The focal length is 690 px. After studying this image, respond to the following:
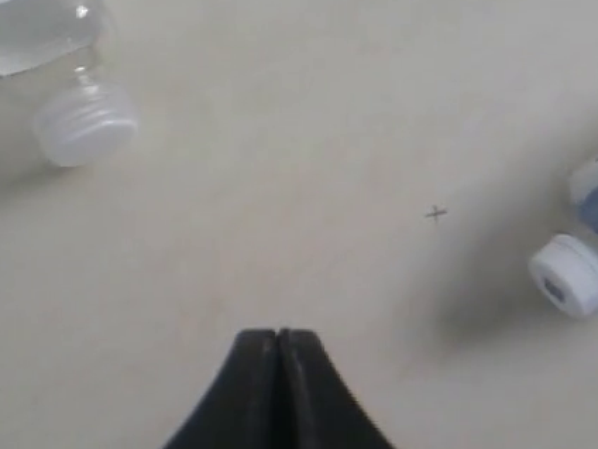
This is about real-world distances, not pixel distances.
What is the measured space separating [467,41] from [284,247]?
0.13 meters

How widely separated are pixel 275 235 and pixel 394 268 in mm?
55

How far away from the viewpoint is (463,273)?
0.32m

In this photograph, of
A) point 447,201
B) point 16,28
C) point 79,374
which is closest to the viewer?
point 16,28

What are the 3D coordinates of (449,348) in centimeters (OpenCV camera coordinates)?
(6.6, 5.4, 31.1)

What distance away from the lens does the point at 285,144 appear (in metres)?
0.32

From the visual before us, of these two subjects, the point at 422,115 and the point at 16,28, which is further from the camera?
the point at 422,115

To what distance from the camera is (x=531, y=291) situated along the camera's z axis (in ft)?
1.04

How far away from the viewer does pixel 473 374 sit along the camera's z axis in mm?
310

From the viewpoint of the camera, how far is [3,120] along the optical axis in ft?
1.03

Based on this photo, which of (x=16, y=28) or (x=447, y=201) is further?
(x=447, y=201)

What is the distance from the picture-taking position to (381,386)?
0.31 meters

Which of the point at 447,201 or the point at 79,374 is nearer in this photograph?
the point at 79,374

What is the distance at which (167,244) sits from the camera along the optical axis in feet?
1.02

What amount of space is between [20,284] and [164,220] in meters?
0.07

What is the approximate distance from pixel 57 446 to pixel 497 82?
25.5 centimetres

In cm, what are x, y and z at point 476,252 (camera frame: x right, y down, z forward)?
(8.0, 1.2, 31.8)

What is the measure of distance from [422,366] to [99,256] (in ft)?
0.49

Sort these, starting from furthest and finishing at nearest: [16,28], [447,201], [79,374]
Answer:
[447,201]
[79,374]
[16,28]

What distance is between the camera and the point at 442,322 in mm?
312

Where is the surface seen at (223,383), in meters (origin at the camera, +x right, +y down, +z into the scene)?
(-0.010, 0.022, 0.096)

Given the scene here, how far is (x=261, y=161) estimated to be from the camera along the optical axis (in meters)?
0.32

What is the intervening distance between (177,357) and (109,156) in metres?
0.09
